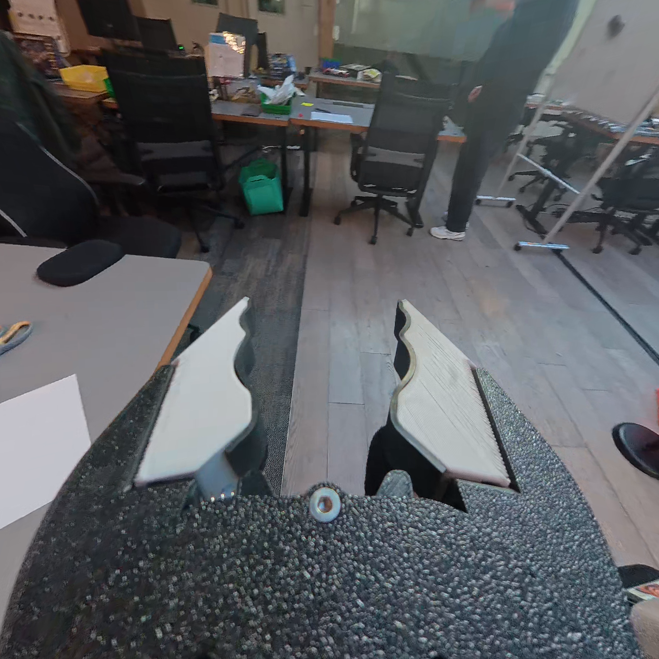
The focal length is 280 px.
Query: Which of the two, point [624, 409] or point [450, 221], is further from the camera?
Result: I think point [450, 221].
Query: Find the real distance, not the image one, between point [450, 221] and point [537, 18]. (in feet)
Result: Close to 3.8ft.
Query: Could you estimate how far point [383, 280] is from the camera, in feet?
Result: 6.3ft.
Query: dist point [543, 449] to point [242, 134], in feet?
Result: Looks like 15.9ft.
